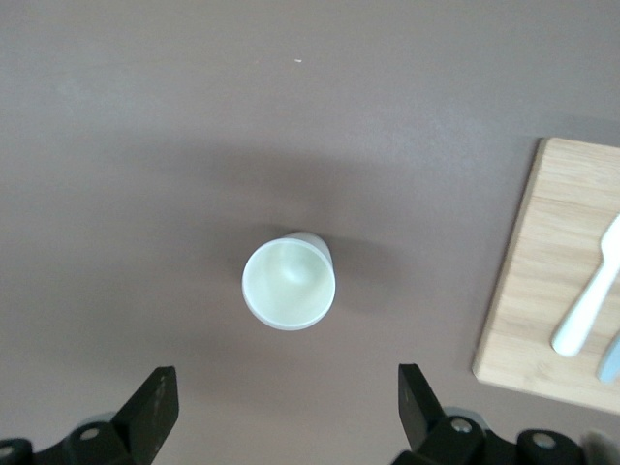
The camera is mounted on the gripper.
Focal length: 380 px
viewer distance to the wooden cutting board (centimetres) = 34
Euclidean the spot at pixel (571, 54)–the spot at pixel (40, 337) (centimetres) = 62
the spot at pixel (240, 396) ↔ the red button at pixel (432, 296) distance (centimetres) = not found
